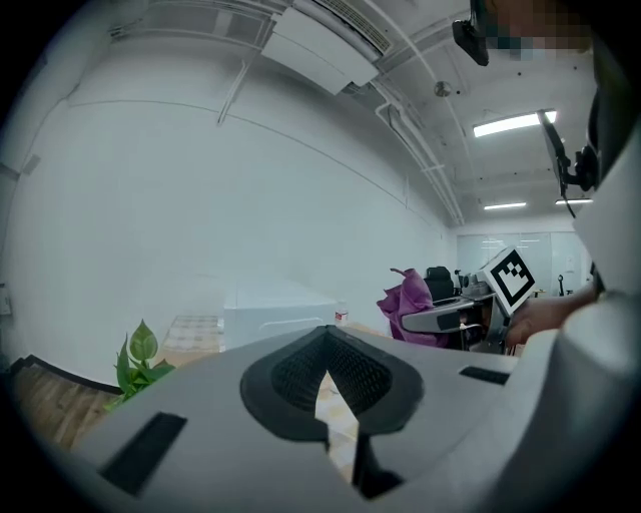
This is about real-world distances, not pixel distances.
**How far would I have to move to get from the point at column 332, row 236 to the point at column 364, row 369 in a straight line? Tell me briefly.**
Best guess: 129.2 cm.

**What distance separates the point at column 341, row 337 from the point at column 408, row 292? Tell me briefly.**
roughly 14.4 cm

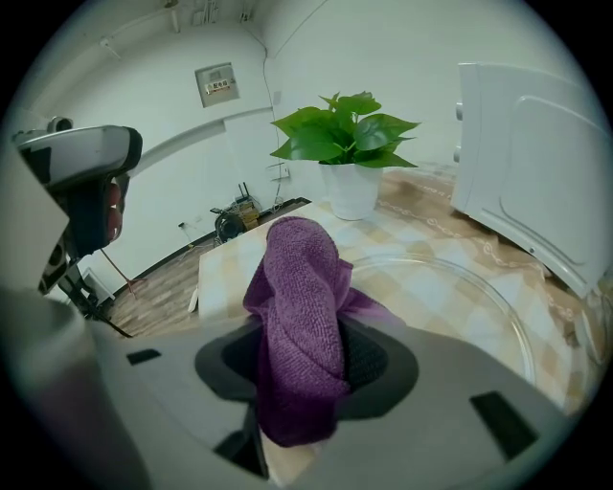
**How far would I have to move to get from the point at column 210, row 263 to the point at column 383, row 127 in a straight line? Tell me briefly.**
Best guess: 32.2 cm.

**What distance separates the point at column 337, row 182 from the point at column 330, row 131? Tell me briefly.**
roughly 7.3 cm

